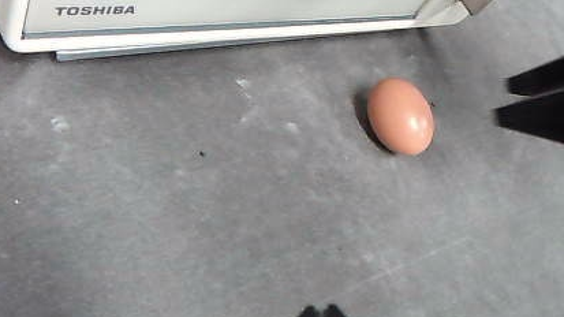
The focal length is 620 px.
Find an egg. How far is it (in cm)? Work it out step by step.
Position in the image: (399, 109)
Edge pixels: (400, 79), (400, 152)
Size in the image = 152 − 79 = 73 px
Actual size ≈ 5.3 cm
Depth = focal length × actual size / size in the image = 620 × 5.3 / 73 = 45.0 cm
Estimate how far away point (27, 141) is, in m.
0.324
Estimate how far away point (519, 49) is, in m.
0.621
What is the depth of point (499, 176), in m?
0.504
